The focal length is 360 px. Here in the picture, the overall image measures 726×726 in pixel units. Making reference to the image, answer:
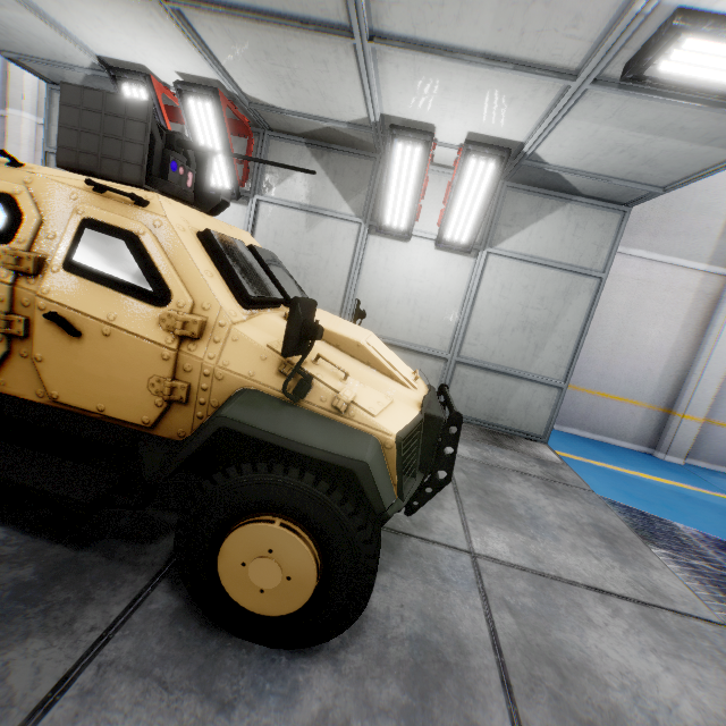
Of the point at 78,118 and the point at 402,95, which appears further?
the point at 402,95

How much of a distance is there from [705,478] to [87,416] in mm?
10159

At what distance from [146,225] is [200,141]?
15.2 ft

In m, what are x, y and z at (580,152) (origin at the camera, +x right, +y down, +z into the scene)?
(2.66, -2.58, 4.45)

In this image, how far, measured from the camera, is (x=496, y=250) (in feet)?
19.5

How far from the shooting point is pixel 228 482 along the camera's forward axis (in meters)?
1.70

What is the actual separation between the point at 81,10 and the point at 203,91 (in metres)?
1.33

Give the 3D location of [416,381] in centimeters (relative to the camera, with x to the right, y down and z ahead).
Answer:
(40, 14, 269)

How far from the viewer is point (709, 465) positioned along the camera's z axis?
805 cm

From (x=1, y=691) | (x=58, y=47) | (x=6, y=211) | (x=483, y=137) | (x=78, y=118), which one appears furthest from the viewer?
(x=58, y=47)

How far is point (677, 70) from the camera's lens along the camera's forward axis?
9.00ft

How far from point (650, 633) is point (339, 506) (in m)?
2.62

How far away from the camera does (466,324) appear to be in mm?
6246

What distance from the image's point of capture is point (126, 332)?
1.89m

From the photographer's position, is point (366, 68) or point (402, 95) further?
point (402, 95)

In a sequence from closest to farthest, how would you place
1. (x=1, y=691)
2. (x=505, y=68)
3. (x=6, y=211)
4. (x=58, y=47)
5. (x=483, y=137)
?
(x=1, y=691) → (x=6, y=211) → (x=505, y=68) → (x=483, y=137) → (x=58, y=47)

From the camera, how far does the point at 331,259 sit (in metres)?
6.32

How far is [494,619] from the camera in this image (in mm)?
2342

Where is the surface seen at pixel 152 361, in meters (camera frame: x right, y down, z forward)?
(-1.10, -0.01, 1.90)

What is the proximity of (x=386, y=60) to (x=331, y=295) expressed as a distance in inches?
136

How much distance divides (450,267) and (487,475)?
11.2 ft

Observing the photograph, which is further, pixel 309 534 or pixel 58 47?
pixel 58 47

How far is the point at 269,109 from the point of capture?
17.3ft
